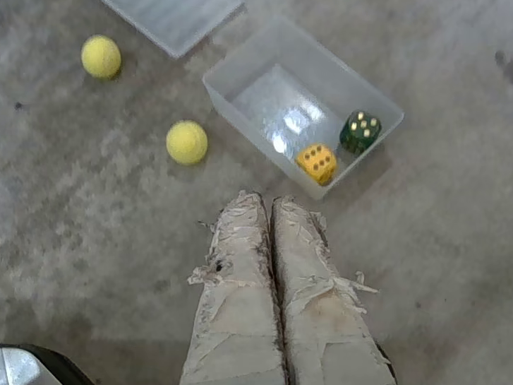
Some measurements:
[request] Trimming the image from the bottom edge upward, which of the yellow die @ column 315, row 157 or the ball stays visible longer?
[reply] the ball
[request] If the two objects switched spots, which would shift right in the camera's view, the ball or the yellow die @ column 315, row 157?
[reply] the ball
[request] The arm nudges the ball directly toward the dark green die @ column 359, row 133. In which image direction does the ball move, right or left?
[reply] right
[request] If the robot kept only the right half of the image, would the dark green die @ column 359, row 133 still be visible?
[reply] yes
